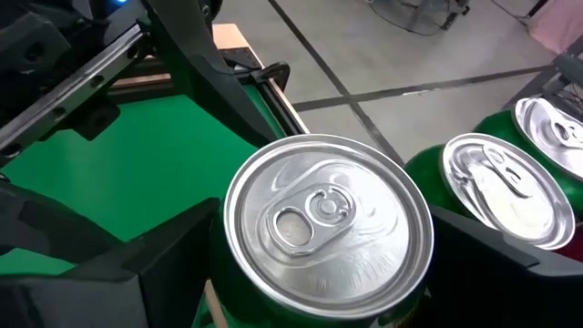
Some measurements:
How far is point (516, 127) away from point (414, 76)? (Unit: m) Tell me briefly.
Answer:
roughly 2.4 metres
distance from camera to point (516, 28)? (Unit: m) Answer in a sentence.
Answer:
That's 3.5 metres.
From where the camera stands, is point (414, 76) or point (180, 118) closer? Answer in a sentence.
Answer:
Point (180, 118) is the nearer one.
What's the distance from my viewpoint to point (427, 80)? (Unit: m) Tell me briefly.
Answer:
Approximately 2.3 metres.
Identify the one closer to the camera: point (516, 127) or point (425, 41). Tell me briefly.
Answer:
Point (516, 127), I think.
